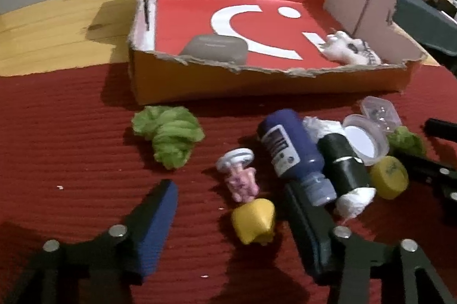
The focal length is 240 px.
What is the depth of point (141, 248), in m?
0.068
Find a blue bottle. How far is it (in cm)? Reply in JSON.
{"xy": [290, 154], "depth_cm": 12.0}
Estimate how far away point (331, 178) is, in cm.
12.1
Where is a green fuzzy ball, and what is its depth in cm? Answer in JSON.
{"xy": [169, 135], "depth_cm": 11.8}
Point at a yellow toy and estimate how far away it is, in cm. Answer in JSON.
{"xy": [254, 221], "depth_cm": 10.2}
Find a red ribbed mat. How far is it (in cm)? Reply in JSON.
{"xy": [53, 127], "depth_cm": 13.6}
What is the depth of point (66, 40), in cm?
21.2
